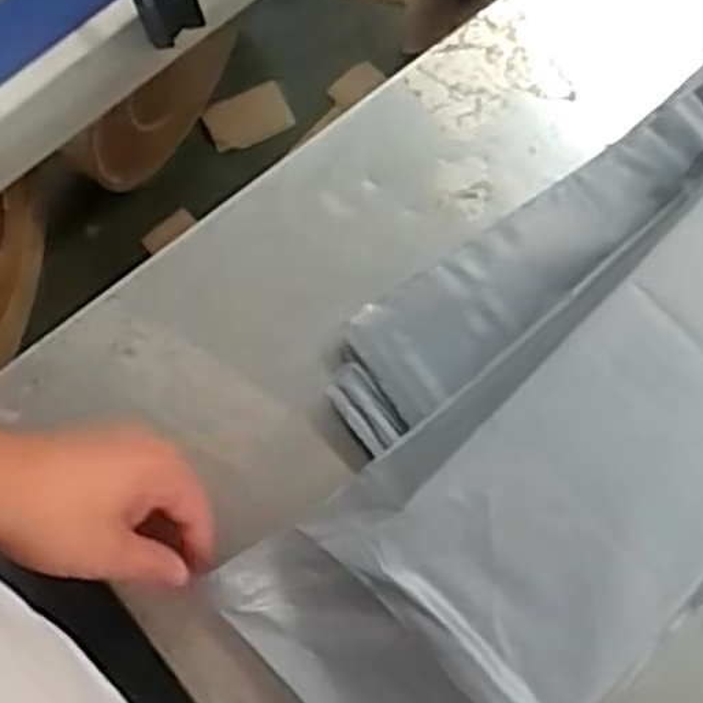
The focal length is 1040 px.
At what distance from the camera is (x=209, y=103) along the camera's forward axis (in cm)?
160.3

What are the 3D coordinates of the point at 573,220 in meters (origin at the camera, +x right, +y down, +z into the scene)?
(0.136, -0.080, 0.647)

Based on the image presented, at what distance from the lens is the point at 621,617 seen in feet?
1.69

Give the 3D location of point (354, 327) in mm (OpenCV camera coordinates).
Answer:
(2, -15, 639)

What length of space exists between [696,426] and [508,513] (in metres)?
0.11

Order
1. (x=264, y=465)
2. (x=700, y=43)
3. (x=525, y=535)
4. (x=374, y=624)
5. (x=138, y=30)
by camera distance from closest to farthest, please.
(x=525, y=535)
(x=374, y=624)
(x=264, y=465)
(x=700, y=43)
(x=138, y=30)

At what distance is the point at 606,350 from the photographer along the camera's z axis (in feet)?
1.82

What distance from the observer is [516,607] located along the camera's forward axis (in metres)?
0.51

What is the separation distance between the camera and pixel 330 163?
68.6 cm

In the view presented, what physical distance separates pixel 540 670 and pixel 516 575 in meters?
0.05

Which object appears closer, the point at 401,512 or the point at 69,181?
the point at 401,512

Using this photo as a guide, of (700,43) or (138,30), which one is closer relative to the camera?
(700,43)

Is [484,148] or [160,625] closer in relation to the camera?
[160,625]

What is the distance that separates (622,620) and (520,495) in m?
0.07

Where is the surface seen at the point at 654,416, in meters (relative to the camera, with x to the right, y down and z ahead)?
(0.155, 0.033, 0.544)

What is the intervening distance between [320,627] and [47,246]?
1.03 meters

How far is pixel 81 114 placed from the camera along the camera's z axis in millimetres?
948

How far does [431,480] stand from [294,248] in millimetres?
215

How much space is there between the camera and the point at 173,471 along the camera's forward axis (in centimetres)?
55.1

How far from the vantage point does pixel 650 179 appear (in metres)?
0.66

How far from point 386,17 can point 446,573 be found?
1279 millimetres

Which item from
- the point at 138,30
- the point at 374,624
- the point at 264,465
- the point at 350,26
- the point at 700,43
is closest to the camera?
the point at 374,624

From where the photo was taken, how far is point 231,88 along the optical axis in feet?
5.29
